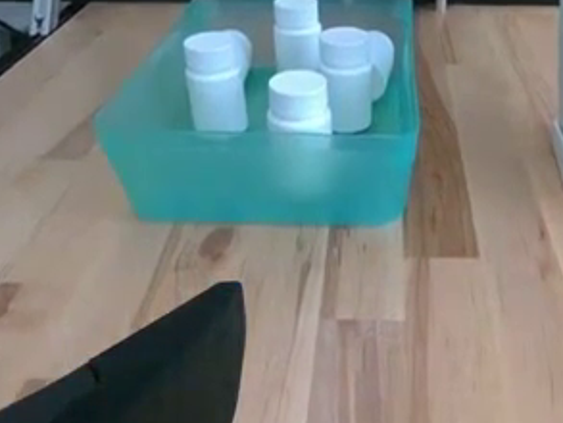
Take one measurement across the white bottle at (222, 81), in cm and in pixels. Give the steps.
True size ≈ 4.1 cm
Edge pixels: (187, 81), (244, 81)
Size in the image = 244 − 187 = 57 px
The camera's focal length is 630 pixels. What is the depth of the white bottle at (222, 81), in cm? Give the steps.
Distance = focal length × true size / size in the image = 630 × 4.1 / 57 = 45.3 cm
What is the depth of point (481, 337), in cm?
31.0
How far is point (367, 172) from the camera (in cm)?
35.8
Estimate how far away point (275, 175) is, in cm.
35.7
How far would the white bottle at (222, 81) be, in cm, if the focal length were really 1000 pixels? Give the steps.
Distance = focal length × true size / size in the image = 1000 × 4.1 / 57 = 71.9 cm
